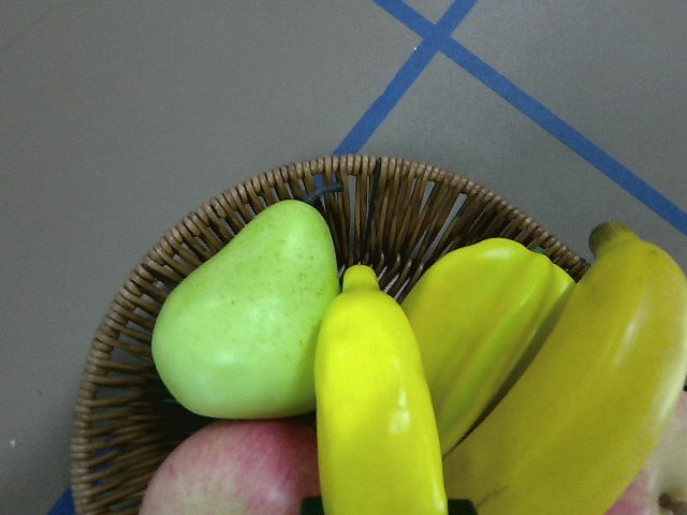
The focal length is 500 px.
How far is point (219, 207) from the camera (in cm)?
21.2
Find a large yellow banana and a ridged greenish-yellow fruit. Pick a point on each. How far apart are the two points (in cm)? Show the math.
Large yellow banana: pixel (580, 377), depth ≈ 14.9 cm
Ridged greenish-yellow fruit: pixel (483, 311), depth ≈ 18.3 cm
Gap in the image plane ≈ 2.5 cm
Depth gap = 18.3 - 14.9 = 3.4 cm
Distance = sqrt(gap in the image plane^2 + depth gap^2) = sqrt(2.5^2 + 3.4^2) = 4.2 cm
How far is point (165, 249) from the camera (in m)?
0.208
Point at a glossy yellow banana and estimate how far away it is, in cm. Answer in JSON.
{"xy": [377, 397], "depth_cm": 14.0}
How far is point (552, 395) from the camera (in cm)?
15.2
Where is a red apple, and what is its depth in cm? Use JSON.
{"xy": [236, 472], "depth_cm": 16.4}
